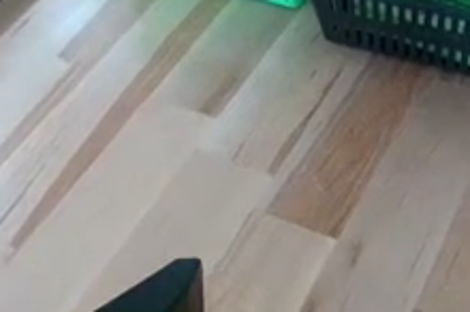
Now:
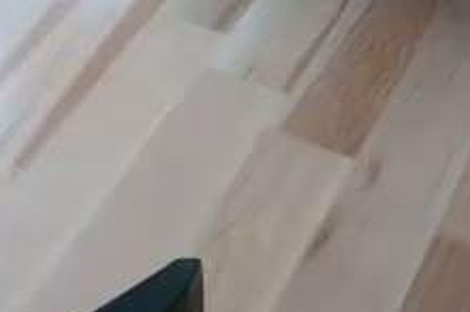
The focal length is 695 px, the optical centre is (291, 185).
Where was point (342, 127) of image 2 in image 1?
[325, 208]
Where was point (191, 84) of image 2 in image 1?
[181, 166]
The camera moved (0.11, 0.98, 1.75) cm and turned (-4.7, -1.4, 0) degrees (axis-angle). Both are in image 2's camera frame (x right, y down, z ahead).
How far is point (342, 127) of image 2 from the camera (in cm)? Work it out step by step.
In image 1: (325, 208)
Lens distortion: small
With the camera's turn undone = (325, 208) rotated by (4.7, 1.4, 0) degrees = (342, 151)
Shift in y = 151 − 127 = 24 px
Pixels from centre = 151 − 185 = -34 px
Depth = (focal length × move down − pixels from centre × move ahead) / shift = (695 × 0.98 − (-34) × 1.75) / 24 = (681.1 − (-59.5)) / 24 = 740.6 / 24 = 30.9 cm
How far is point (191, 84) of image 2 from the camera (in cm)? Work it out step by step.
In image 1: (181, 166)
Lens distortion: small
With the camera's turn undone = (181, 166) rotated by (4.7, 1.4, 0) degrees = (198, 109)
Shift in y = 109 − 84 = 25 px
Pixels from centre = 109 − 185 = -76 px
Depth = (focal length × move down − pixels from centre × move ahead) / shift = (695 × 0.98 − (-76) × 1.75) / 25 = (681.1 − (-133)) / 25 = 814.1 / 25 = 32.6 cm
